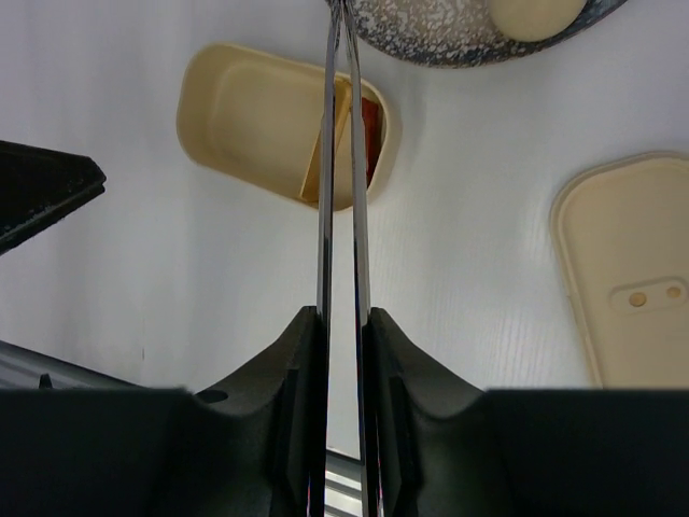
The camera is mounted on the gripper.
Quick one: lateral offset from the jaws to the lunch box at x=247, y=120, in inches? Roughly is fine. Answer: 4 in left, roughly.
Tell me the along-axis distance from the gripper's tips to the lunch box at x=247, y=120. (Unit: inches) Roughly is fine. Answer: Roughly 10 in.
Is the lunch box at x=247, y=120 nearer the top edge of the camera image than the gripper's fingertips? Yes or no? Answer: Yes.
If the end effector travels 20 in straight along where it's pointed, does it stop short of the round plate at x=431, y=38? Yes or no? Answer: no
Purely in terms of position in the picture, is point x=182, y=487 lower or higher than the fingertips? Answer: In the picture, point x=182, y=487 appears lower than the fingertips.
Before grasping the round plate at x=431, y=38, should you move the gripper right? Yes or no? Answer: yes
